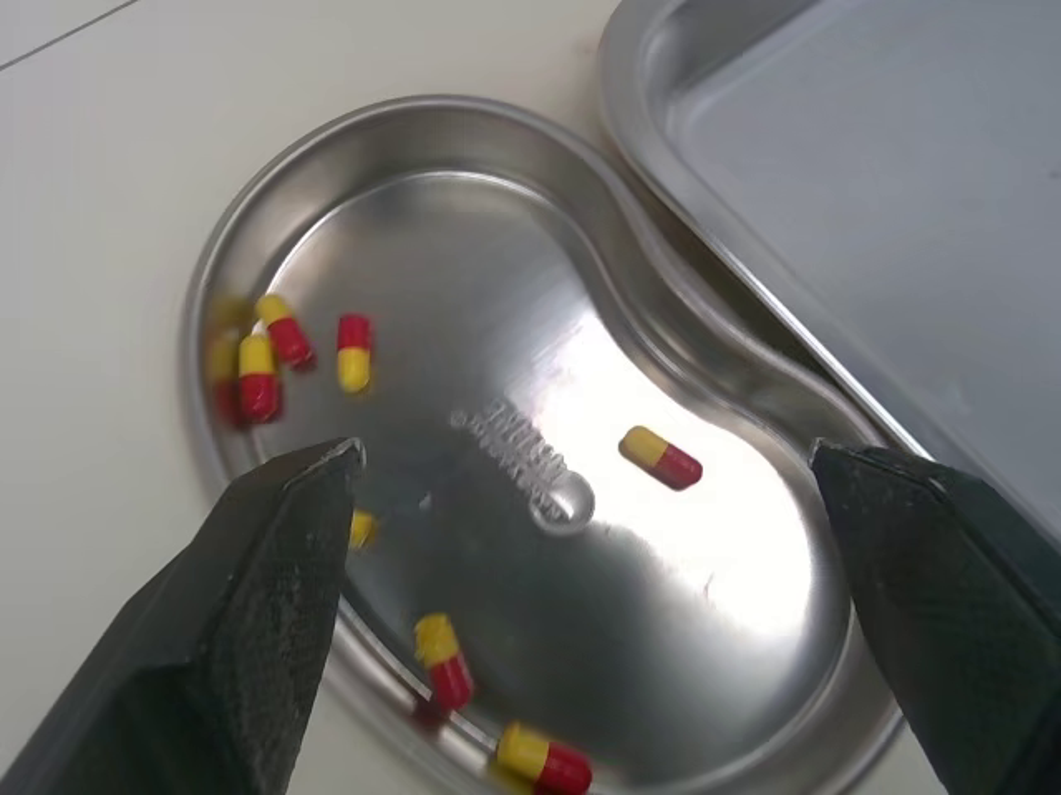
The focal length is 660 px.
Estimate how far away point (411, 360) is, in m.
0.167
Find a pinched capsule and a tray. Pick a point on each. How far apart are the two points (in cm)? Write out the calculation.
Pinched capsule: pixel (440, 655), depth ≈ 14.1 cm
Tray: pixel (668, 630), depth ≈ 15.0 cm
Difference across the image ≈ 5.1 cm
Depth difference = 15.0 - 14.1 = 0.9 cm
Total distance = √(difference across the image² + depth difference²) = √(5.1² + 0.9²) = 5.2 cm
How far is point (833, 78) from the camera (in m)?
0.205
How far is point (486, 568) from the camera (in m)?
0.152
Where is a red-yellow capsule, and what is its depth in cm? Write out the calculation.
Position in the image: (654, 454)
Edges: (627, 436), (696, 482)
Size in the image = √((696 - 627)² + (482 - 436)²) = 83 px
True size ≈ 1.9 cm
Depth = focal length × true size / size in the image = 660 × 1.9 / 83 = 15.1 cm
